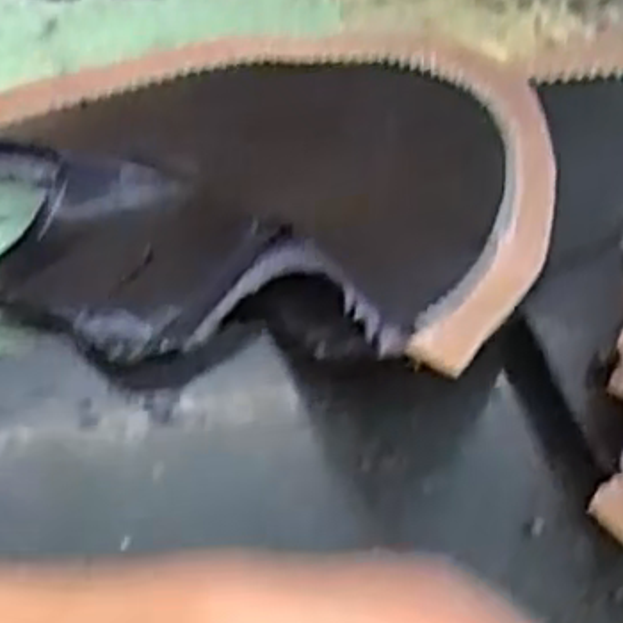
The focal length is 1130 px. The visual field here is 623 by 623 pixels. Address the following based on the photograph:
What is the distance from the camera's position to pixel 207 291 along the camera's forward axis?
347 millimetres

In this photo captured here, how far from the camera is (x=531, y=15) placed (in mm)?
586

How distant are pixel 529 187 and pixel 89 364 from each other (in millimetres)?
160

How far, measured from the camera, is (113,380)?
0.334 meters

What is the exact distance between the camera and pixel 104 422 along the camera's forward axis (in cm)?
33.2

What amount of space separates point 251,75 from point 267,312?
6.55 inches

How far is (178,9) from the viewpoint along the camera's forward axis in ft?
1.834

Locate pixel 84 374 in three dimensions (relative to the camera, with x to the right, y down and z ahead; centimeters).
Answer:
(-6.9, 1.9, 33.6)

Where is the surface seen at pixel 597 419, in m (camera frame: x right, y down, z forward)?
(0.083, 0.032, 0.342)

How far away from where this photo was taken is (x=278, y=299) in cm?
36.3

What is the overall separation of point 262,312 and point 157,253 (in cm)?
4.0

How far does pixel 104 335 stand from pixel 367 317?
8.0 centimetres

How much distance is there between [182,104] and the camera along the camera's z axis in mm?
474

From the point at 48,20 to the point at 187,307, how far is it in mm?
248

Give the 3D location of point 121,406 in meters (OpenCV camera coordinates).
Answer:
(-0.057, 0.028, 0.332)

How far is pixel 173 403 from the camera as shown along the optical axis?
0.334 meters

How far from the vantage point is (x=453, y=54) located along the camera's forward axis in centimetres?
47.9
